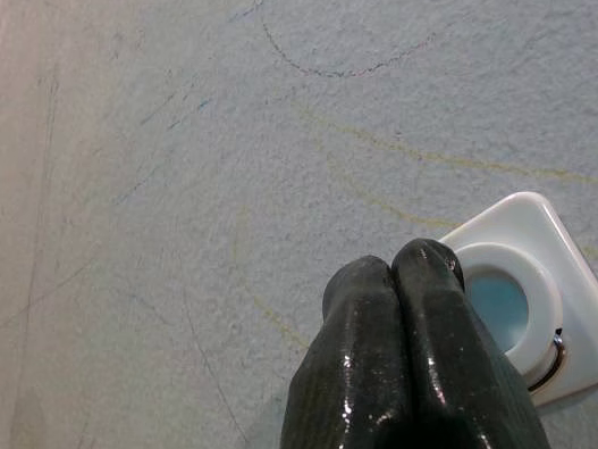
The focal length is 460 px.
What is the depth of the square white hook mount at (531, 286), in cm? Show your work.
True size ≈ 4.1 cm
Endpoints: (484, 210), (594, 387)
Apparent size = √((594 − 484)² + (387 − 210)²) = 208 px
Depth = focal length × true size / apparent size = 460 × 4.1 / 208 = 9.1 cm
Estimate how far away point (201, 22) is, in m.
0.182
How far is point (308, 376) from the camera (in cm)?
6.4
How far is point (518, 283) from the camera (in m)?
0.093
